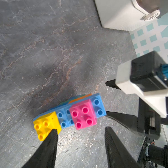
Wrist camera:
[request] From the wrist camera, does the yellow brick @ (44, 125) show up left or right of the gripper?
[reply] left
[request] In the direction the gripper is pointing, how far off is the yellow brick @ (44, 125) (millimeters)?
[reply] 36
